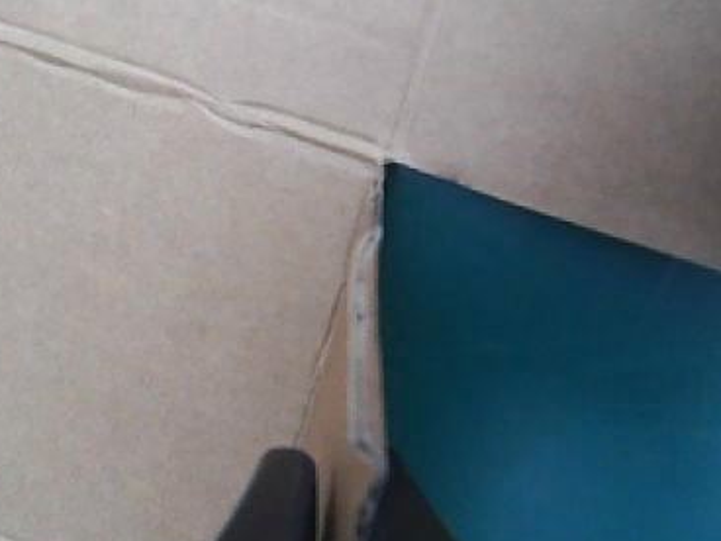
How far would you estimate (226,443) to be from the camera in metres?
0.183

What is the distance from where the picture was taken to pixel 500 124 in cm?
16.0

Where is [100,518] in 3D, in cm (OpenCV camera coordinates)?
(-5.2, 5.0, 19.2)

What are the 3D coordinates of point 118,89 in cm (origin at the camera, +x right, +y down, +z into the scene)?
(-4.4, -3.3, 17.5)

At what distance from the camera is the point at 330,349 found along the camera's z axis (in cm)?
17.4

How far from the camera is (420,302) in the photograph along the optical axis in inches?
6.63

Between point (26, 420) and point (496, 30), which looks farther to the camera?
point (26, 420)

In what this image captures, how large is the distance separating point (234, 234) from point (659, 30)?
0.078 metres

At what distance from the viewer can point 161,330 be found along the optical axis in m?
0.182

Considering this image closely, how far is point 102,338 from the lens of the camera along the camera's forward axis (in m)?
0.185

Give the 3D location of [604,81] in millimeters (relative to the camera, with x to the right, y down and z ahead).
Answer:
(38, -30, 155)

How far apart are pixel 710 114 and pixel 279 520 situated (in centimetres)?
9.6

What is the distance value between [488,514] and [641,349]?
39 mm

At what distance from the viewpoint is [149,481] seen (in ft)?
0.617

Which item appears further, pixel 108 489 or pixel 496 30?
pixel 108 489

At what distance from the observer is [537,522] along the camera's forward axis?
170 mm

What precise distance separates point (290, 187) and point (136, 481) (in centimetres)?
6.7

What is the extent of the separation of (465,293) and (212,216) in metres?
0.048

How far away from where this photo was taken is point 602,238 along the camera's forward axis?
0.160 m

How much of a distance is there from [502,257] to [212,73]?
0.197ft
